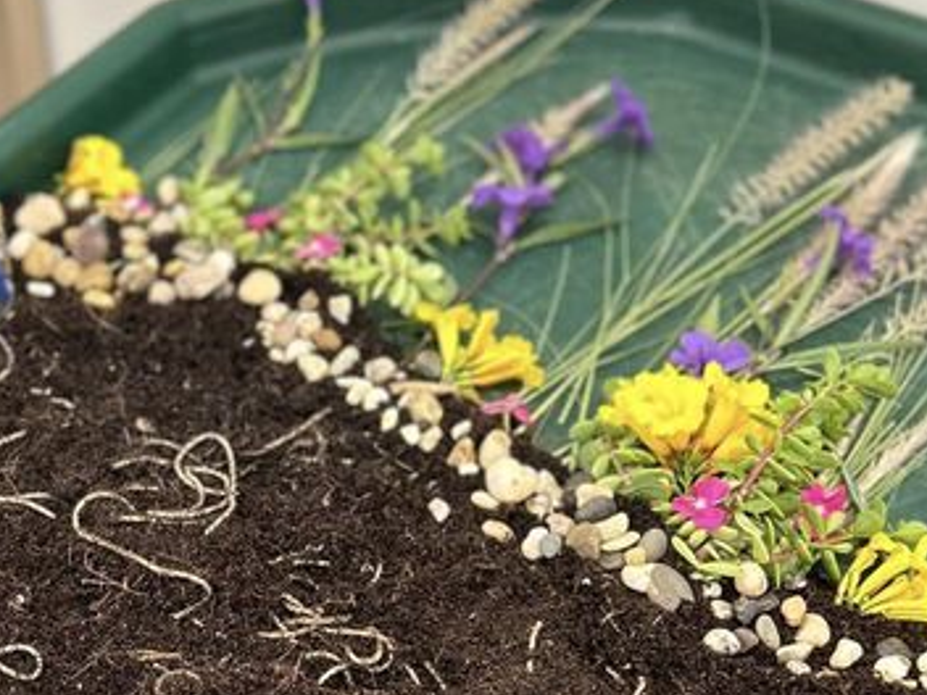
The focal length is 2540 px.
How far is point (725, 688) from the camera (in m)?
0.975
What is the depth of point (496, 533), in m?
1.022
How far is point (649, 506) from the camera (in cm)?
103.4
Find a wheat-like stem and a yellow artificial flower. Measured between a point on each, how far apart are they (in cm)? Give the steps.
Wheat-like stem: at (820, 148), depth ≈ 116.3 cm
Yellow artificial flower: at (691, 414), depth ≈ 102.5 cm
Gap in the image plane ≈ 15.3 cm
Depth gap = 116.3 - 102.5 = 13.8 cm
Distance = sqrt(gap in the image plane^2 + depth gap^2) = sqrt(15.3^2 + 13.8^2) = 20.6 cm
